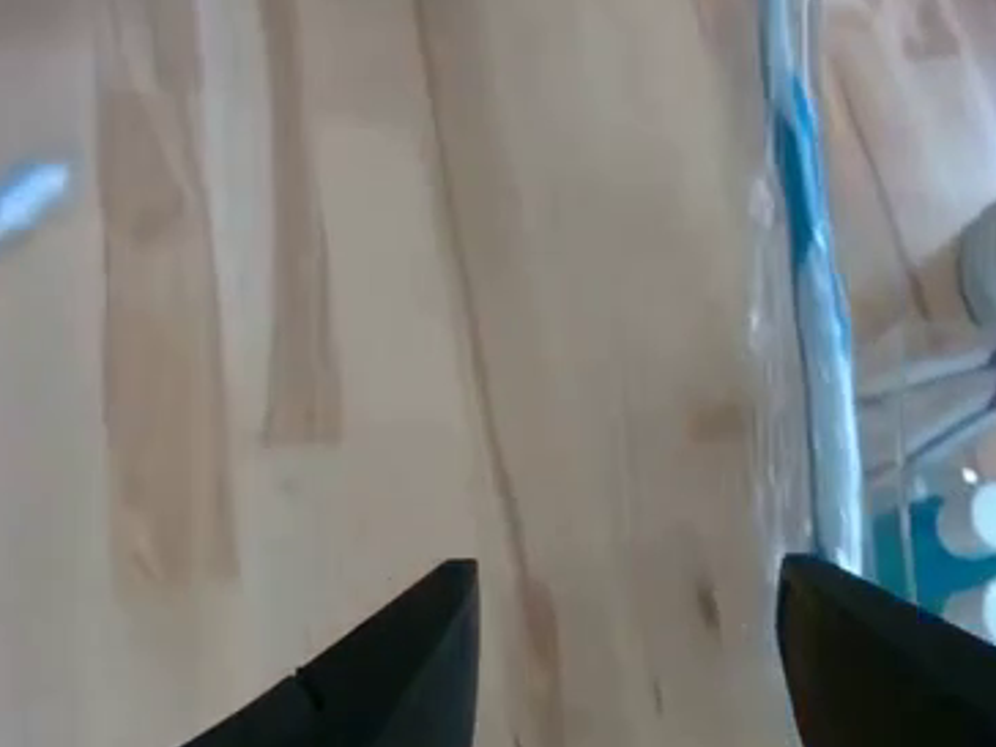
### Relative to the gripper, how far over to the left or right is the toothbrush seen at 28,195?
Left 8.6 in

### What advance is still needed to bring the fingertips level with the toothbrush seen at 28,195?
10.3 in

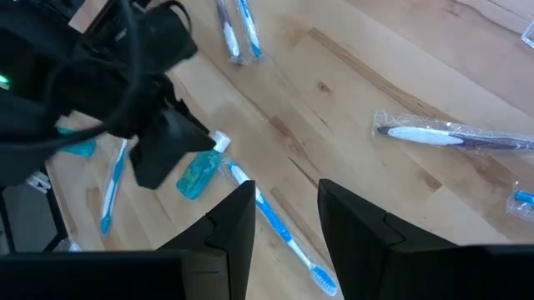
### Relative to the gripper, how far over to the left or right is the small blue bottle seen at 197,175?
Left 3.8 in

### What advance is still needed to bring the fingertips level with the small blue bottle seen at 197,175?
8.2 in

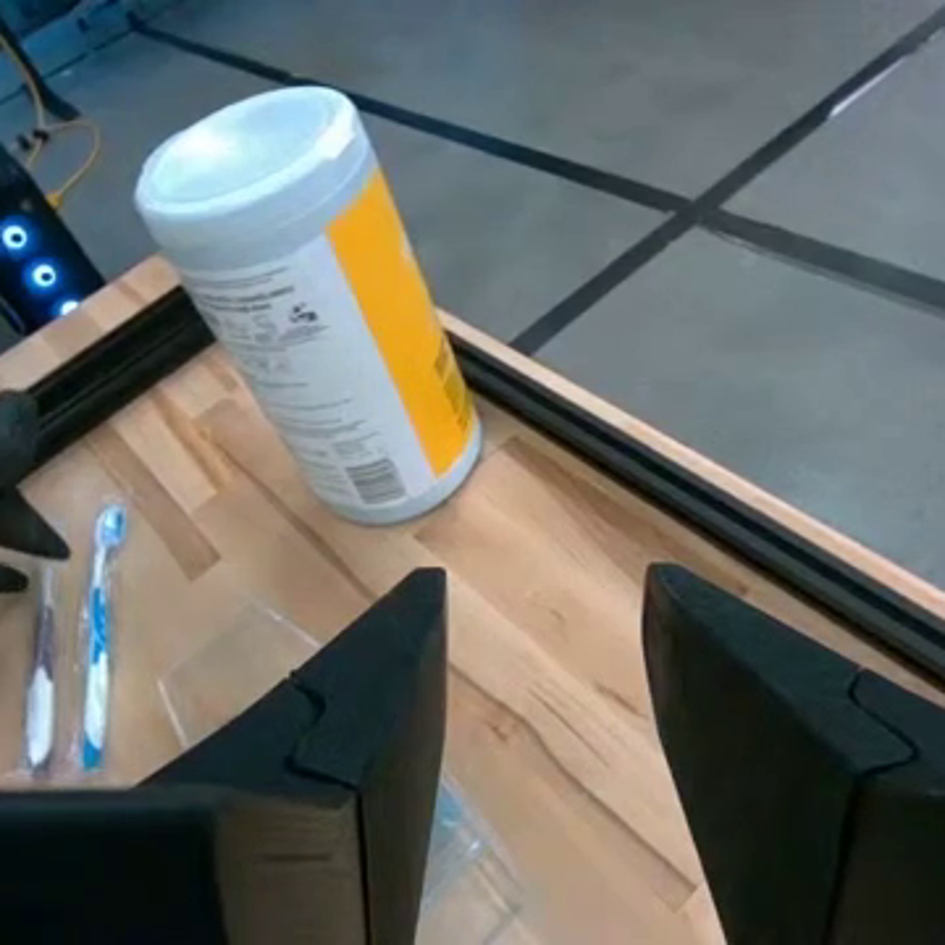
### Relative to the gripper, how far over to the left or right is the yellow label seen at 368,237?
Left 2.4 in

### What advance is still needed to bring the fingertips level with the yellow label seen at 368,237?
11.6 in

